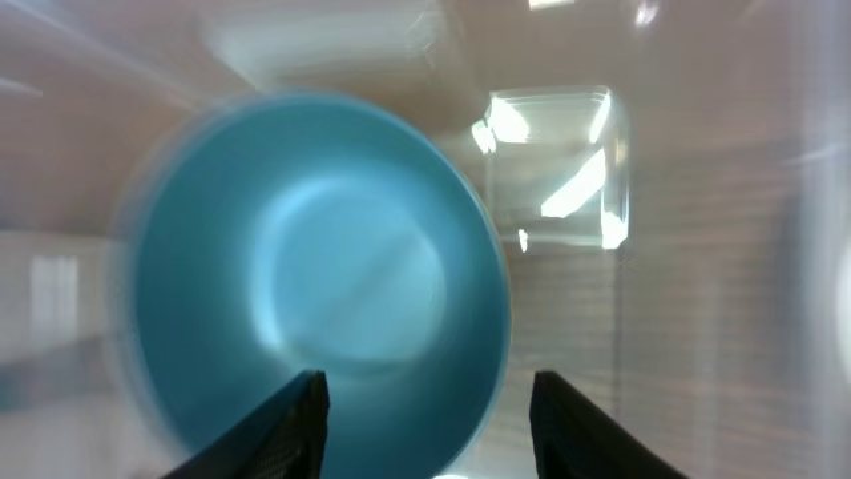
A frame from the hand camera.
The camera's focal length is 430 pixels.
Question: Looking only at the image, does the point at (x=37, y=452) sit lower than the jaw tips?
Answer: Yes

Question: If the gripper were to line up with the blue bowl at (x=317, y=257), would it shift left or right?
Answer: Left

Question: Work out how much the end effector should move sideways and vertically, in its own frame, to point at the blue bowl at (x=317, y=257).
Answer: Left: 5.3 cm, then down: 2.8 cm

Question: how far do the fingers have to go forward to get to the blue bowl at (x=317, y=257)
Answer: Roughly 12.2 cm

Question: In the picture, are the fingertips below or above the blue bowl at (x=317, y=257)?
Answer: Below

